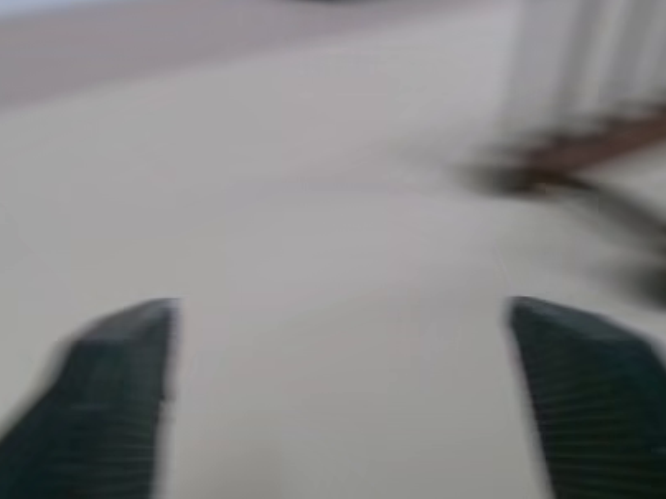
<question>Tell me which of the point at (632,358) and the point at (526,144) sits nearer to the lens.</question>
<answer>the point at (632,358)</answer>
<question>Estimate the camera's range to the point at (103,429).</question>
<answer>approximately 6.6 centimetres</answer>
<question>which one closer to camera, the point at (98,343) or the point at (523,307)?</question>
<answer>the point at (98,343)</answer>
